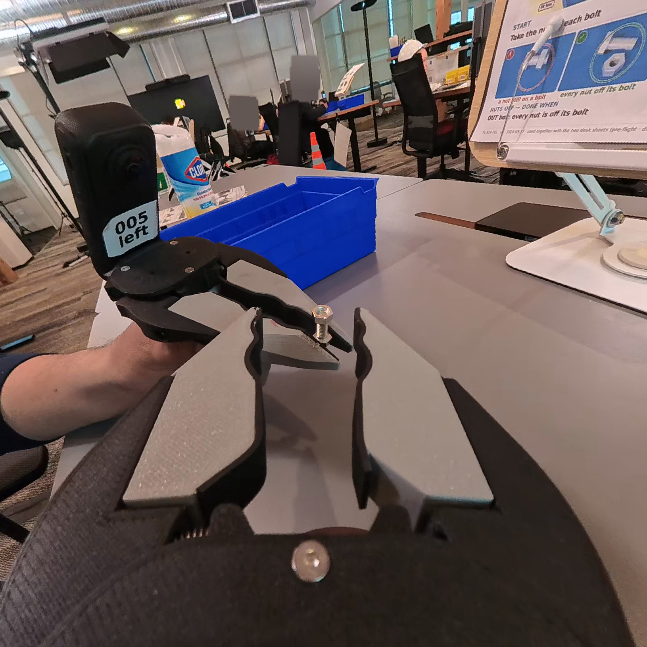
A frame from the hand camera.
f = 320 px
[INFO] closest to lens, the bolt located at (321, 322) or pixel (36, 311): bolt located at (321, 322)
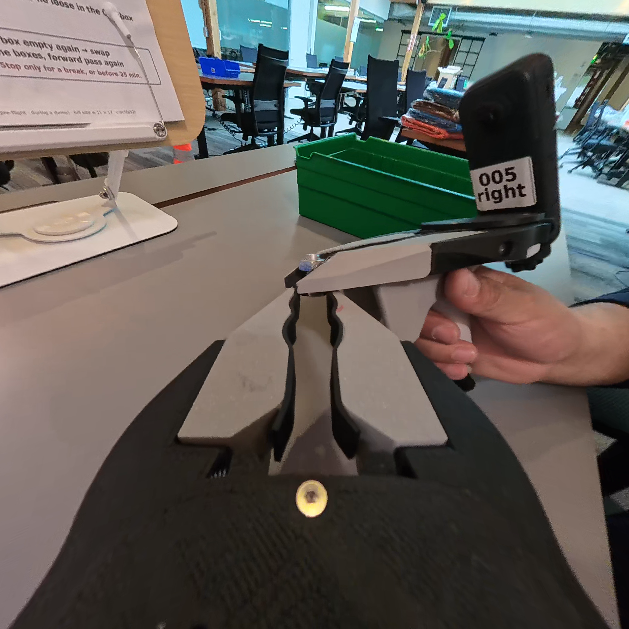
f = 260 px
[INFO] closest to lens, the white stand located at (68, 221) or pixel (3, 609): pixel (3, 609)
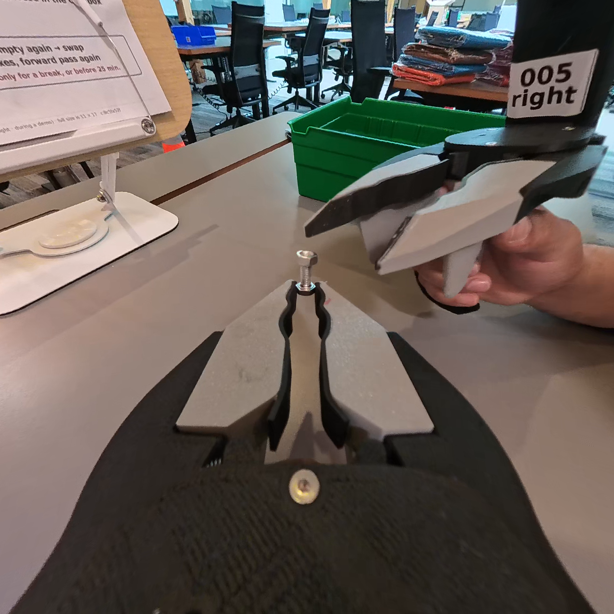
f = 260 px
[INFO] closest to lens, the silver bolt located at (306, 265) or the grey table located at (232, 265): silver bolt
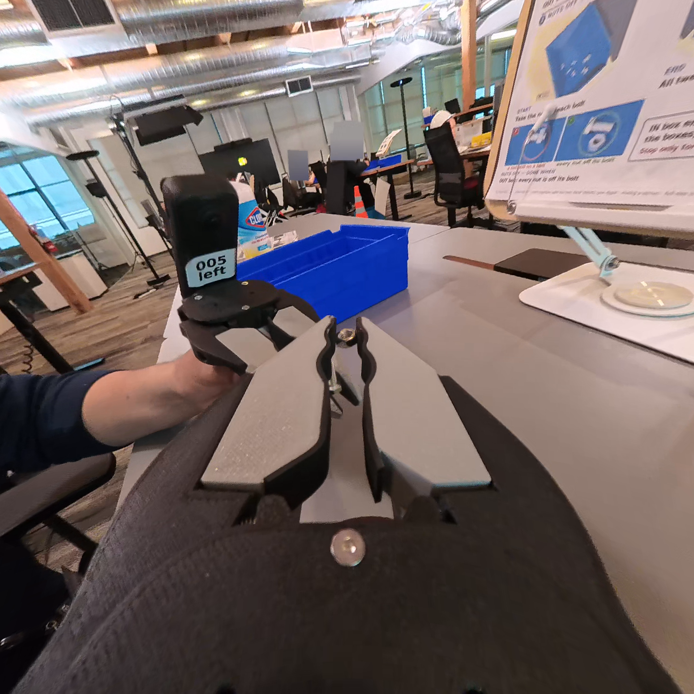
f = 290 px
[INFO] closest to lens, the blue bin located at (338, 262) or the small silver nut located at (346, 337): small silver nut
